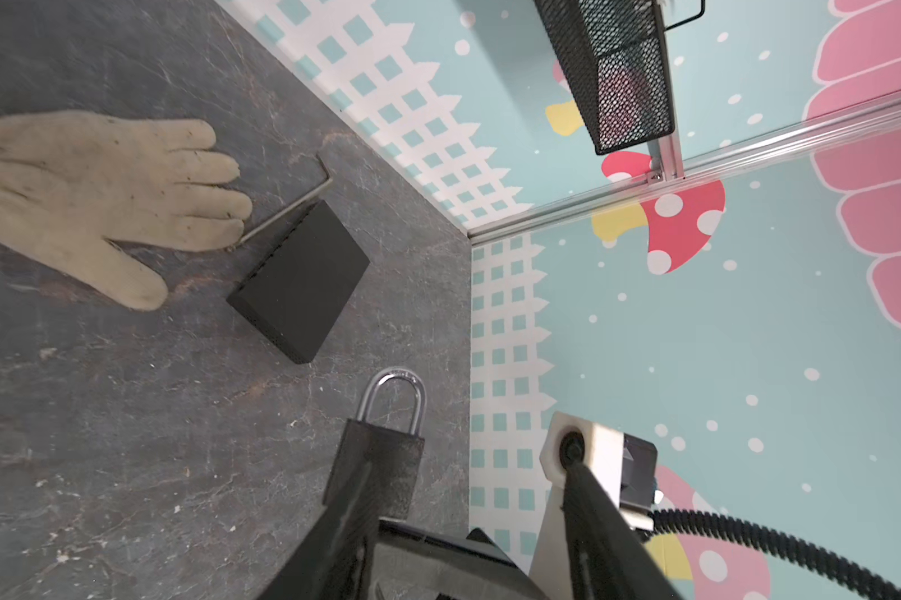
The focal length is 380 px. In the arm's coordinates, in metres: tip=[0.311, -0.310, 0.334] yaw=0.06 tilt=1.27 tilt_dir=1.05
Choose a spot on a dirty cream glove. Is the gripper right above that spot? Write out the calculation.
Dirty cream glove: pixel (67, 182)
Where the gripper would land: (8, 483)
Error right in the picture ≈ -0.042 m (as if seen from straight overhead; perspective puts the point's pixel right of the landing spot)
Error up in the picture ≈ 0.184 m
Picture right, in the arm's axes = (cos(yaw), sin(yaw)) = (cos(0.06), sin(0.06)) = (0.998, 0.060)
Picture up, in the arm's axes = (-sin(yaw), cos(yaw)) = (-0.060, 0.998)
Move = error right × picture right + error up × picture up = -0.042 × (0.998, 0.060) + 0.184 × (-0.060, 0.998) = (-0.053, 0.181) m
New position = tip + move = (0.311, -0.310) + (-0.053, 0.181) = (0.258, -0.129) m
Length of the move = √((-0.053)² + 0.181²) = 0.189 m
Lined up (within 0.02 m)? 0.189 ≥ 0.02, so no
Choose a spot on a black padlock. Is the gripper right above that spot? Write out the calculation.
Black padlock: pixel (374, 444)
Where the gripper would land: (8, 483)
Error right in the picture ≈ 0.020 m
Error up in the picture ≈ 0.013 m
Picture right, in the arm's axes = (cos(yaw), sin(yaw)) = (cos(0.06), sin(0.06)) = (0.998, 0.060)
Picture up, in the arm's axes = (-sin(yaw), cos(yaw)) = (-0.060, 0.998)
Move = error right × picture right + error up × picture up = 0.020 × (0.998, 0.060) + 0.013 × (-0.060, 0.998) = (0.019, 0.014) m
New position = tip + move = (0.311, -0.310) + (0.019, 0.014) = (0.330, -0.296) m
Length of the move = √(0.019² + 0.014²) = 0.024 m
Lined up (within 0.02 m)? 0.024 ≥ 0.02, so no
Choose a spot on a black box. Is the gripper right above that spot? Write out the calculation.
Black box: pixel (292, 296)
Where the gripper would land: (8, 483)
Error right in the picture ≈ 0.141 m
Error up in the picture ≈ 0.163 m
Picture right, in the arm's axes = (cos(yaw), sin(yaw)) = (cos(0.06), sin(0.06)) = (0.998, 0.060)
Picture up, in the arm's axes = (-sin(yaw), cos(yaw)) = (-0.060, 0.998)
Move = error right × picture right + error up × picture up = 0.141 × (0.998, 0.060) + 0.163 × (-0.060, 0.998) = (0.131, 0.171) m
New position = tip + move = (0.311, -0.310) + (0.131, 0.171) = (0.442, -0.139) m
Length of the move = √(0.131² + 0.171²) = 0.215 m
Lined up (within 0.02 m)? 0.215 ≥ 0.02, so no
